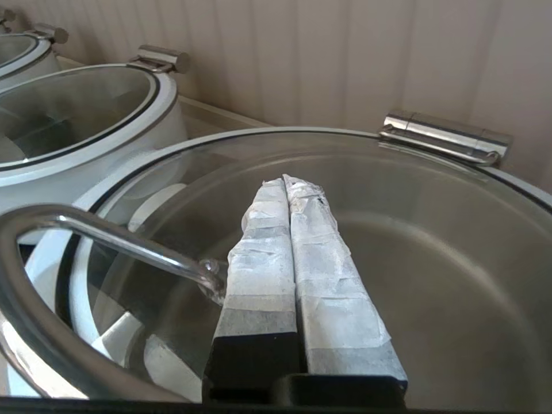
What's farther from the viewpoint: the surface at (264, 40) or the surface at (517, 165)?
The surface at (264, 40)
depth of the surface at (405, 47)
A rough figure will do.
0.41 metres
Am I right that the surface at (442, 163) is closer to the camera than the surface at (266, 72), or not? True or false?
True
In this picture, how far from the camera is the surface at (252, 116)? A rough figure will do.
0.64 metres
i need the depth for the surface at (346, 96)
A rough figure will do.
0.50 metres
